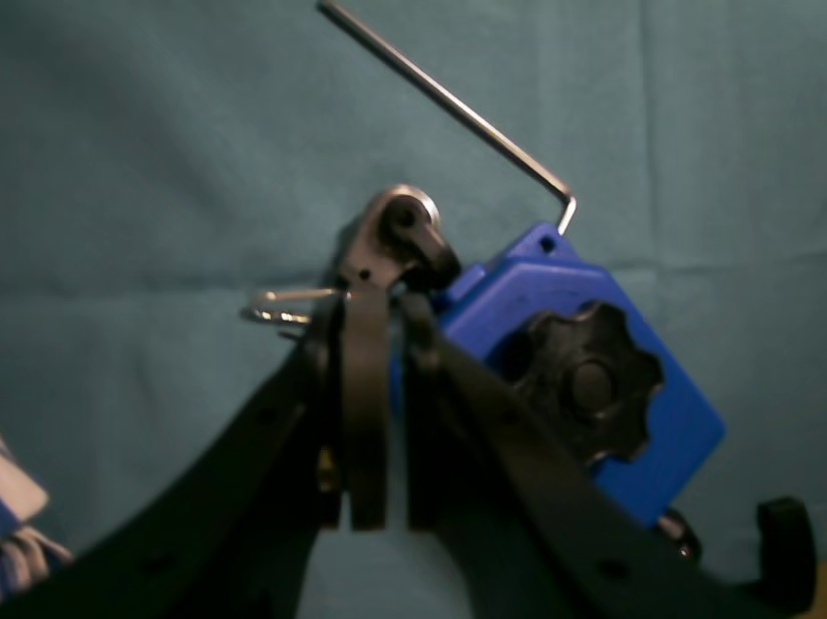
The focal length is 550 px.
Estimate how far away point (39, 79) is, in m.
0.191
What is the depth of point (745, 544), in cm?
29.5
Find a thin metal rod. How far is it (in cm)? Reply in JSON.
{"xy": [494, 139], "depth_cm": 24.9}
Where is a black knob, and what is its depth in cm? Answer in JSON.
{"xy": [589, 380], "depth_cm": 19.5}
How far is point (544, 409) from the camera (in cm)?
19.2
